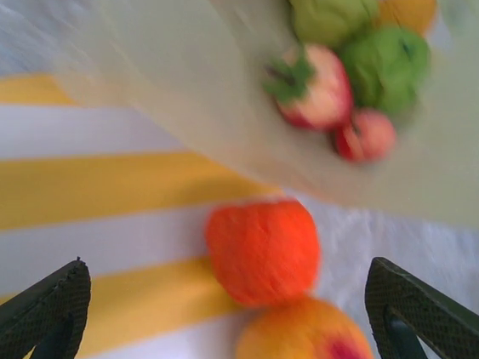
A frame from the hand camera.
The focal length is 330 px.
**Question:** To get to the bag @ (174, 42) in this view, which way must the red fruit @ (367, 139) slide, left or right?
**Answer:** left

**Question:** Taking the green fruit @ (333, 1) as the fixed target, in which direction, right or left, must the bag @ (174, 42) travel within the frame?
**Answer:** right

**Question:** In the picture, does the path from the green fruit @ (333, 1) to the red fruit @ (367, 139) go down or up?
**Answer:** down

**Question:** In image coordinates, must the bag @ (174, 42) move up or down to reach the red fruit @ (367, 139)?
**Answer:** down

